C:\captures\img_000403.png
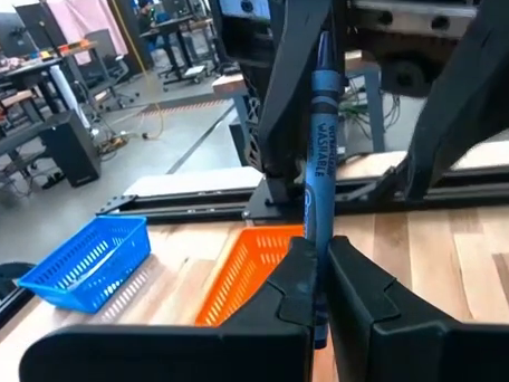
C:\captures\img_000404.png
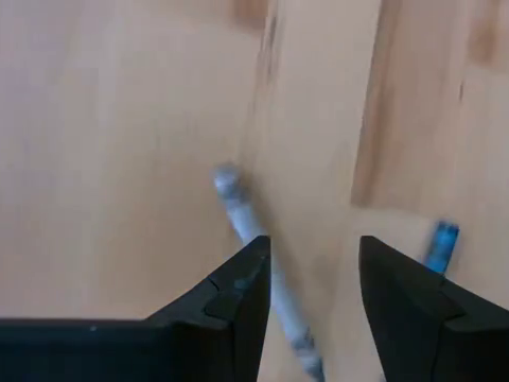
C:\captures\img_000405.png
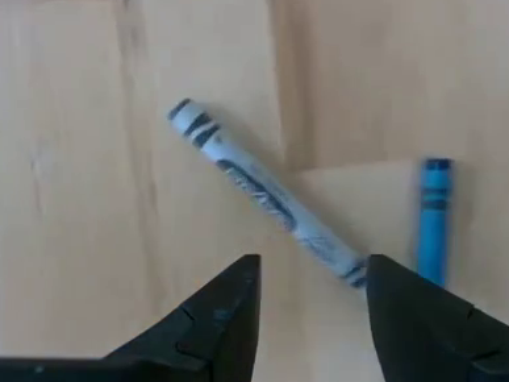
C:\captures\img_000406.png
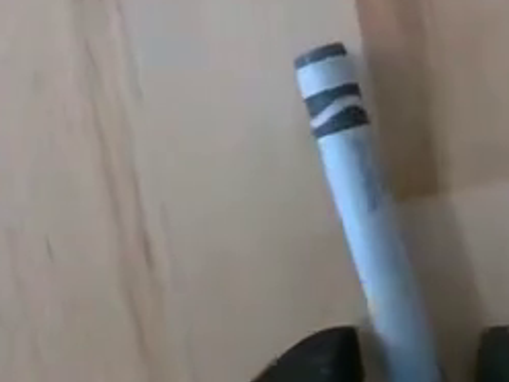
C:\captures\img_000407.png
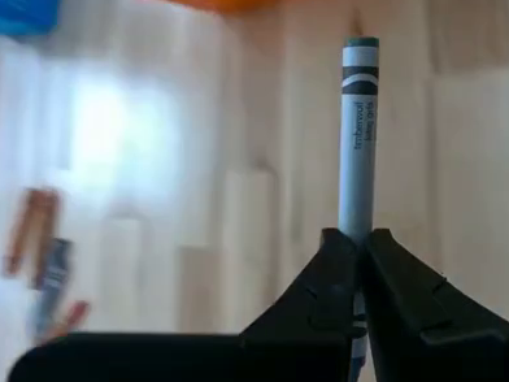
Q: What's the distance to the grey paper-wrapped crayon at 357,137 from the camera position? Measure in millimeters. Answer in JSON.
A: {"value_mm": 96}
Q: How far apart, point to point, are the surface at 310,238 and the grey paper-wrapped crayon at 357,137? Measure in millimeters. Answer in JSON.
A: {"value_mm": 153}
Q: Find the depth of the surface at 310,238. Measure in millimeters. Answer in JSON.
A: {"value_mm": 243}
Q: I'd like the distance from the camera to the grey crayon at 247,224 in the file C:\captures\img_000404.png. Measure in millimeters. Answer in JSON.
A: {"value_mm": 123}
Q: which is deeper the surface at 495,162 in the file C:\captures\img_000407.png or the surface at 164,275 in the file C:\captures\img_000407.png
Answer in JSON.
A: {"value": "surface at 164,275 in the file C:\\captures\\img_000407.png"}
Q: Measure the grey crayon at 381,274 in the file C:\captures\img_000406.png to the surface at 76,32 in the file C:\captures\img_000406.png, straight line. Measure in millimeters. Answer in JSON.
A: {"value_mm": 47}
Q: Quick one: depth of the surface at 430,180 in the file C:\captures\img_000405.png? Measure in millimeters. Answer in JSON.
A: {"value_mm": 123}
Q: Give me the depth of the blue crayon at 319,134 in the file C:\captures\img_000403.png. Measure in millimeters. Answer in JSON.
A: {"value_mm": 101}
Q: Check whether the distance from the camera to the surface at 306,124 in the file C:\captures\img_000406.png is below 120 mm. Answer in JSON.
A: {"value": true}
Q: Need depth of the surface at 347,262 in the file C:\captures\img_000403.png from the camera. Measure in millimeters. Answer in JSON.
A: {"value_mm": 82}
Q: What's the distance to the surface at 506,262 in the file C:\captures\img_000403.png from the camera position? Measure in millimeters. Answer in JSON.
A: {"value_mm": 367}
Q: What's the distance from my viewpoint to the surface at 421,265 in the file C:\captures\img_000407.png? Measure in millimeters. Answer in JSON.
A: {"value_mm": 79}
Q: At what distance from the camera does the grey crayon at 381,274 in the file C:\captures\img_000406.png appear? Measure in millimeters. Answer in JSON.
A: {"value_mm": 80}
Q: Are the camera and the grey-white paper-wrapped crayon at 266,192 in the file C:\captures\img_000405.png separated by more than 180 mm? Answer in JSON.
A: {"value": false}
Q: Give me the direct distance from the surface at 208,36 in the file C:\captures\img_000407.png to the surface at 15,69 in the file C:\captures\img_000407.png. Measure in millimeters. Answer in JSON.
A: {"value_mm": 270}
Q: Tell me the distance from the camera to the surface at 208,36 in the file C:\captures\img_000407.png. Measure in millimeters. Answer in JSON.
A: {"value_mm": 305}
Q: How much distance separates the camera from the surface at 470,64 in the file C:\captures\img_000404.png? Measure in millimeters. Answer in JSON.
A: {"value_mm": 138}
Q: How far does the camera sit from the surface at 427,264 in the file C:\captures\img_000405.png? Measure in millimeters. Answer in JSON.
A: {"value_mm": 124}
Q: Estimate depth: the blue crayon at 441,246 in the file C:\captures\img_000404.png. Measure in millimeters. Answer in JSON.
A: {"value_mm": 133}
